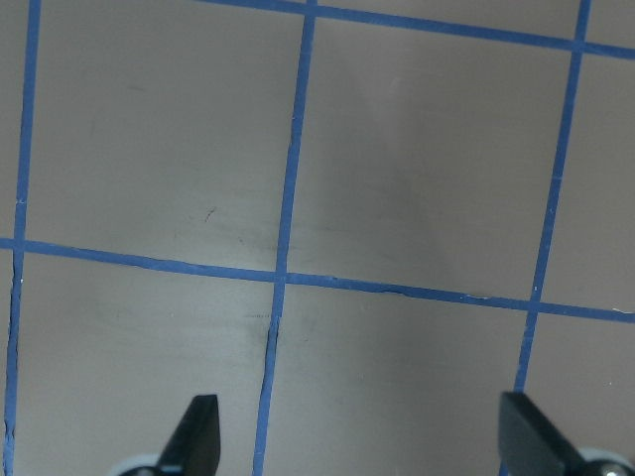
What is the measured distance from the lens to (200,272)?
0.42 m

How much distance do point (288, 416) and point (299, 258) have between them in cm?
15.4

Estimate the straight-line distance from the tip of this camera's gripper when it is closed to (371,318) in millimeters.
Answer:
275

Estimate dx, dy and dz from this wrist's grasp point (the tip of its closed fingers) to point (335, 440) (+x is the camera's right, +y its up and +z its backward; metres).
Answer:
(0.002, -0.139, -0.284)

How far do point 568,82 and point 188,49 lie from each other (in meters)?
0.34

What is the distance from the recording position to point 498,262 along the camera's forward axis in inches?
16.87

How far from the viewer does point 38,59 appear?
0.40 metres

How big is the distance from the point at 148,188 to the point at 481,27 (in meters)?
0.33

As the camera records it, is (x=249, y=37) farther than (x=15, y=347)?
No

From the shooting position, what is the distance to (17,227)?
1.374 ft

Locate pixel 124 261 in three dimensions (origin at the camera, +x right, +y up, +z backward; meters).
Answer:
(-0.182, -0.022, -0.423)

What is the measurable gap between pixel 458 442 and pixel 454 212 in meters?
0.23

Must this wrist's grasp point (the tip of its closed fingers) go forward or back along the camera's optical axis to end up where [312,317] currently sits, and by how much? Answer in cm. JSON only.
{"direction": "forward", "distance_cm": 27.1}

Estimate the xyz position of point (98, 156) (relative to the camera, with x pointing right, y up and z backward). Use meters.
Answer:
(-0.201, 0.073, -0.413)

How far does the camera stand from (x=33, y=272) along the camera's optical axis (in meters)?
0.42

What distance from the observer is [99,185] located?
1.364 feet

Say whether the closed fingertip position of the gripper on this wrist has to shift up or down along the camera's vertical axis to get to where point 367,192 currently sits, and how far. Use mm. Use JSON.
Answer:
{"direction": "up", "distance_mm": 99}

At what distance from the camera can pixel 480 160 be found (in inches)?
16.47

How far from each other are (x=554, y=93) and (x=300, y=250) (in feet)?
0.89

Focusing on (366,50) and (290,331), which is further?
(290,331)

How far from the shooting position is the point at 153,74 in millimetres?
406

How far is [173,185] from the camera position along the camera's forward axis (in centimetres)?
41.7

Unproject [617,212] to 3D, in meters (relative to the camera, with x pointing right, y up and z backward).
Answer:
(0.275, 0.023, -0.425)

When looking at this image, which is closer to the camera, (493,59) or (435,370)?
(493,59)

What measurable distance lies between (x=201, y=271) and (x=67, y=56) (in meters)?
0.22
